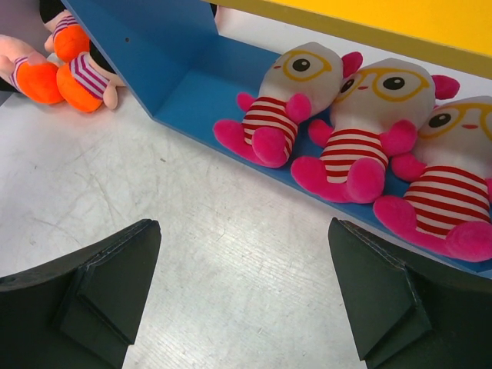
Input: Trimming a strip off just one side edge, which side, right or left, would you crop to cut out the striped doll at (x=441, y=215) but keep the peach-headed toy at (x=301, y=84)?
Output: right
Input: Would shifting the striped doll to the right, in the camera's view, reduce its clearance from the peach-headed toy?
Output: no
